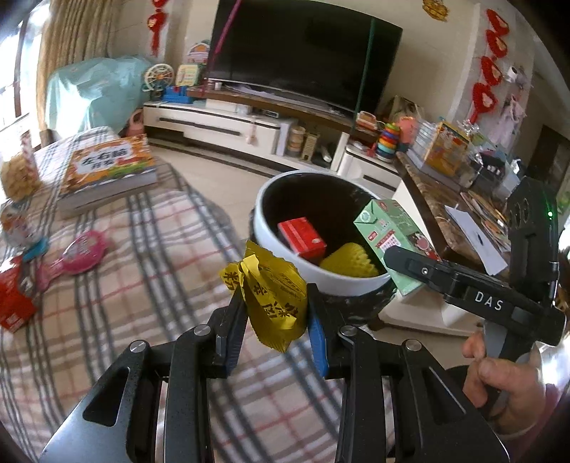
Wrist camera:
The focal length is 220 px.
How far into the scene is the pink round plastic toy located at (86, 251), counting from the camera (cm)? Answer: 16 centimeters
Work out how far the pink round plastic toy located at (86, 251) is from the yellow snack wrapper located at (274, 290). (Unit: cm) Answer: 20 centimeters
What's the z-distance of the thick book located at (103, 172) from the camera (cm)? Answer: 24 centimeters
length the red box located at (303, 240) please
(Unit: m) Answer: 0.05 meters
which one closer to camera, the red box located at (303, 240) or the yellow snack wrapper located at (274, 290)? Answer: the yellow snack wrapper
